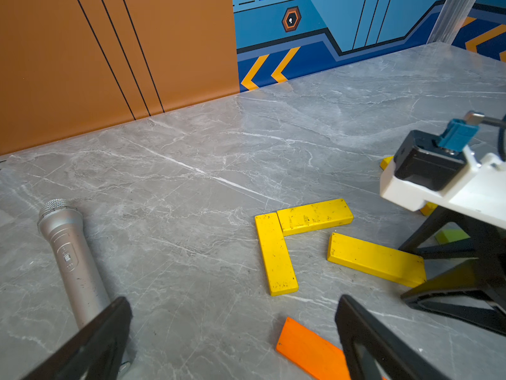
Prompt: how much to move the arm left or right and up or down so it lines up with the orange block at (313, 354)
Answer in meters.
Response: 0.070 m right, 0.121 m down

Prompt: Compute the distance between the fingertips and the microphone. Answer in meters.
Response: 0.290 m

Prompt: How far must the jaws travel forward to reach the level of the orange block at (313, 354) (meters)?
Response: 0.043 m

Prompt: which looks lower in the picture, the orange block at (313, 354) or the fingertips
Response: the orange block at (313, 354)

